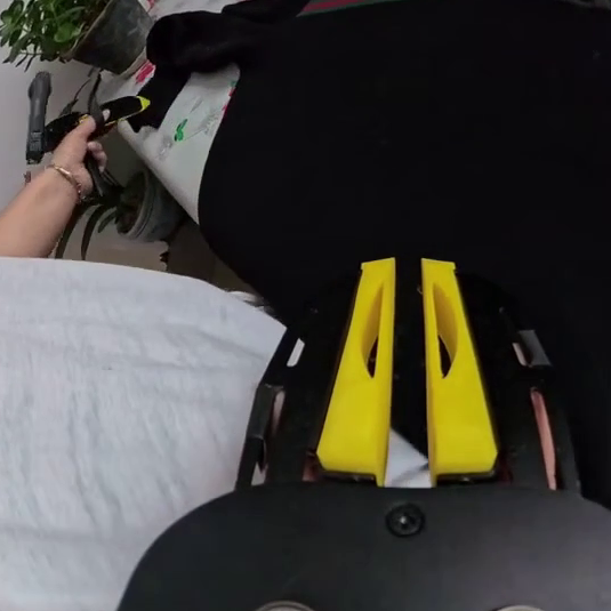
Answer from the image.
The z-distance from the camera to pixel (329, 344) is 87 mm.
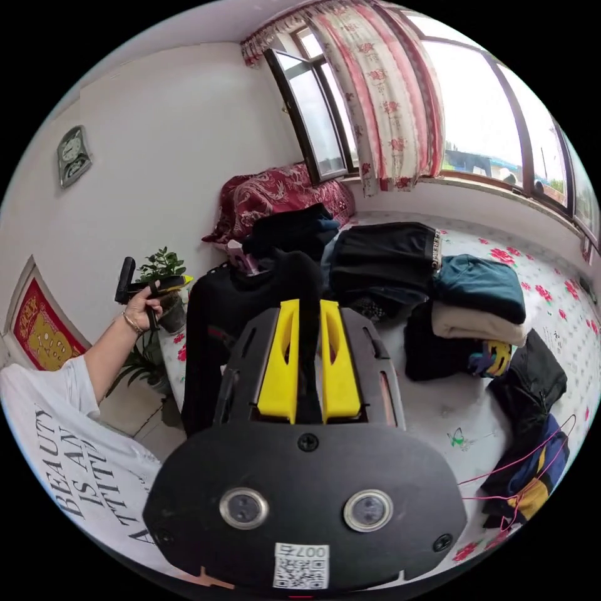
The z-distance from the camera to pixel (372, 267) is 410 mm.
